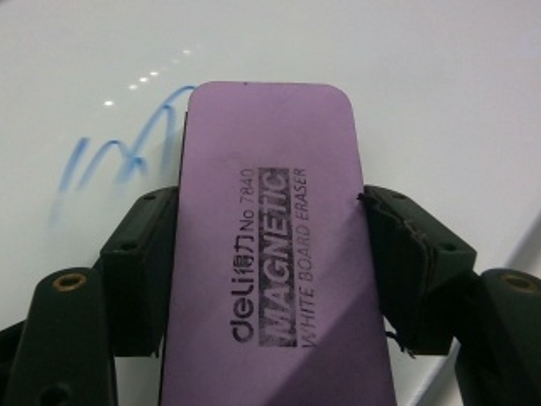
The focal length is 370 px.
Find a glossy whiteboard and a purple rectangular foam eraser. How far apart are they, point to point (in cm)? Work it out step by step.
Glossy whiteboard: at (32, 97), depth ≈ 15.2 cm
Purple rectangular foam eraser: at (276, 342), depth ≈ 7.5 cm
Offset across the image ≈ 11.8 cm
Depth offset = 15.2 - 7.5 = 7.7 cm
Straight-line distance = sqrt(offset across the image^2 + depth offset^2) = sqrt(11.8^2 + 7.7^2) = 14.1 cm
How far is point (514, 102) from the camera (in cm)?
15.0
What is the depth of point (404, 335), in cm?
7.2
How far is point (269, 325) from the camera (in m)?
0.077
